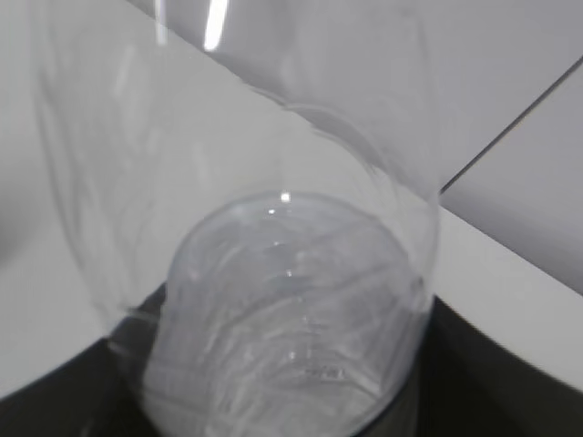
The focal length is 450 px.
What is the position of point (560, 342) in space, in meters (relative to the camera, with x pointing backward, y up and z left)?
(-0.336, -0.105, -0.199)

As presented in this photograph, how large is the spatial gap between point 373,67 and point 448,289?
0.564ft

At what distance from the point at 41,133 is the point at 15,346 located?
0.460ft

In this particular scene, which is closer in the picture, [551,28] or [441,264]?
[551,28]

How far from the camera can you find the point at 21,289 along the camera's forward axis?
24.6cm

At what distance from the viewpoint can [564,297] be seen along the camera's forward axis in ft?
1.180

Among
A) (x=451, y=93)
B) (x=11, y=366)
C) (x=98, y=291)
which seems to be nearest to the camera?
(x=11, y=366)

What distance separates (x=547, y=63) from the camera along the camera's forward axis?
0.269m

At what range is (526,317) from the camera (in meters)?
0.339

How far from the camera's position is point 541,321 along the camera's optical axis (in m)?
0.341

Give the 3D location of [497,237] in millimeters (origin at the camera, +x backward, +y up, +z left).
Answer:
(-387, -30, -176)

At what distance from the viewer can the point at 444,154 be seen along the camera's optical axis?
35.1 centimetres

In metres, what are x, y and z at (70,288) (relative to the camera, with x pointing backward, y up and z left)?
(-0.254, -0.049, 0.126)

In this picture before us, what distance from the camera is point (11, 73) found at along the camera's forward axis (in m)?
0.314

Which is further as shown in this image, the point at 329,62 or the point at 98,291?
the point at 329,62

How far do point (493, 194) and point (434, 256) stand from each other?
73 millimetres

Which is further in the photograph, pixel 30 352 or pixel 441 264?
pixel 441 264

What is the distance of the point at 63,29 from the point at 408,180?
0.974ft

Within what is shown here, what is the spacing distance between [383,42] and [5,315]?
0.930 ft

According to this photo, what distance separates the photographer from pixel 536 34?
261 mm

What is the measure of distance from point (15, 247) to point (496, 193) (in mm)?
335

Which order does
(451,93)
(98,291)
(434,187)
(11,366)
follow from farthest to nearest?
(434,187) > (451,93) > (98,291) > (11,366)

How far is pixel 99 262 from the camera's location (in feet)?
0.881
